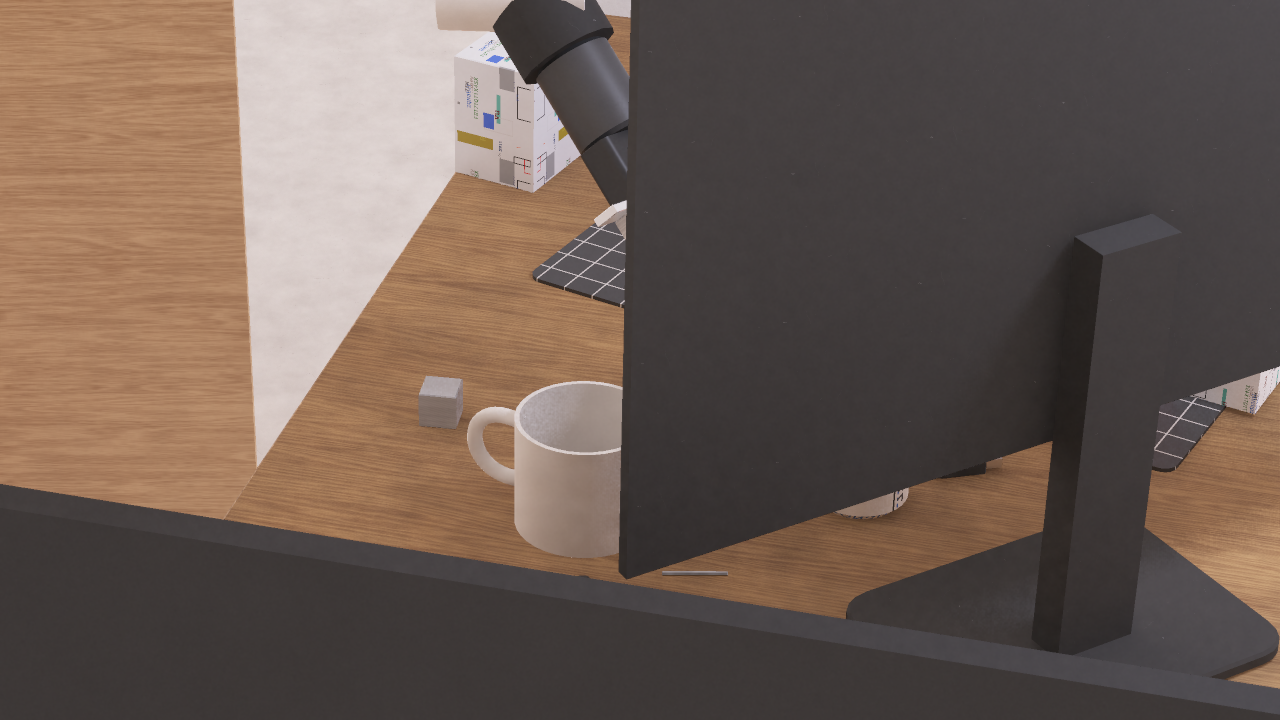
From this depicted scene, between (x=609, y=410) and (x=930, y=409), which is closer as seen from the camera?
(x=930, y=409)

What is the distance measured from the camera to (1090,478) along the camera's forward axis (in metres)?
1.718

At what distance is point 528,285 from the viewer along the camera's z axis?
7.128 feet

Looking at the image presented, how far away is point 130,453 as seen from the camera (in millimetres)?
3243

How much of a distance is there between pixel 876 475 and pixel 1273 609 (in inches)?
12.80

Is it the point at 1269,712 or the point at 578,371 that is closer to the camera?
the point at 1269,712

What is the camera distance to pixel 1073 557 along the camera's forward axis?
5.715 ft

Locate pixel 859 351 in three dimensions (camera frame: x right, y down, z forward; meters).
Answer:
(0.117, -0.005, 1.613)

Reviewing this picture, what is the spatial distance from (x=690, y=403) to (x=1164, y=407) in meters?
0.576

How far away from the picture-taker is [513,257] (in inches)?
86.93

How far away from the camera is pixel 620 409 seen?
1912 millimetres

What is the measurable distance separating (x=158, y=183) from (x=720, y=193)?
1.659 meters

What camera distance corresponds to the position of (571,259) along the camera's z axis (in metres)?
2.201

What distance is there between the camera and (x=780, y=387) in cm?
159.4

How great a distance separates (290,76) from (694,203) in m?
2.930

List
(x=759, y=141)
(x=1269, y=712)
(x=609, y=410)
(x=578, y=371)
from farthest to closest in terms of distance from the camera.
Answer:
(x=578, y=371), (x=609, y=410), (x=759, y=141), (x=1269, y=712)

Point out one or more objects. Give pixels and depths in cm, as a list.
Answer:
- cube (440,402): 199.3 cm
- box (505,121): 227.8 cm

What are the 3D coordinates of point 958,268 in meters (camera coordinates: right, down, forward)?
(0.170, -0.049, 1.624)
